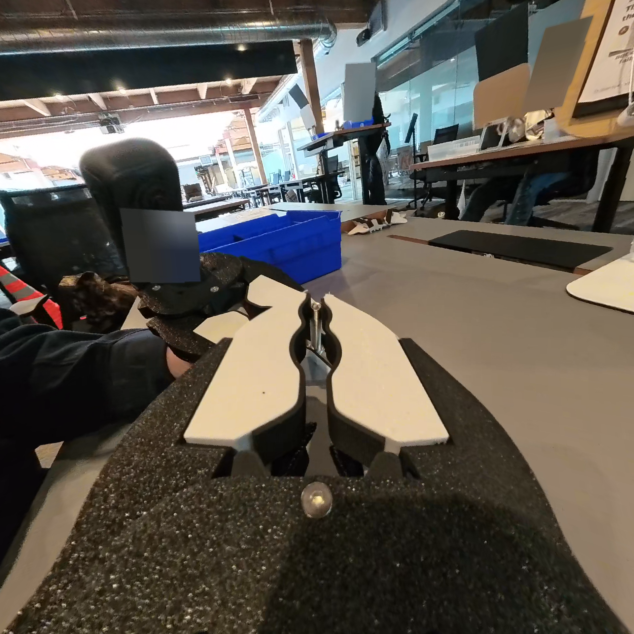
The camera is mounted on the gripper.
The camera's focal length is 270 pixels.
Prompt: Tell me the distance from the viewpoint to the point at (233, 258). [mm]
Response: 210mm

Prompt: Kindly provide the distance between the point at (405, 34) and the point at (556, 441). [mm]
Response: 6113mm

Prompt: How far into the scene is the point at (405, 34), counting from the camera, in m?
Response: 4.141m

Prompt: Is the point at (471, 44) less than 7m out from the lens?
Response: Yes

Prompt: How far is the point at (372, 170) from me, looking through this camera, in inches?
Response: 132.8in

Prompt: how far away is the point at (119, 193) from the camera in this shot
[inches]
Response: 5.3in

